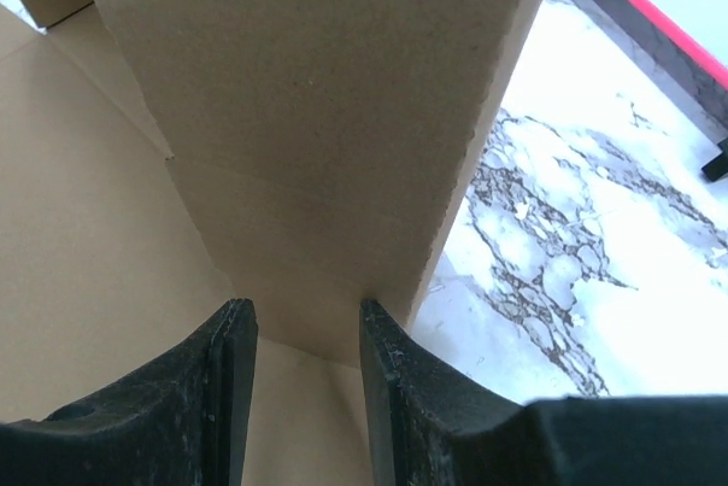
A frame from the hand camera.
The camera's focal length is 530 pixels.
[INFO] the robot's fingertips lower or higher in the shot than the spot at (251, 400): higher
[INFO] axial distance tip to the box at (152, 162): 4.5 in
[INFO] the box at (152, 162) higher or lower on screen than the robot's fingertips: higher
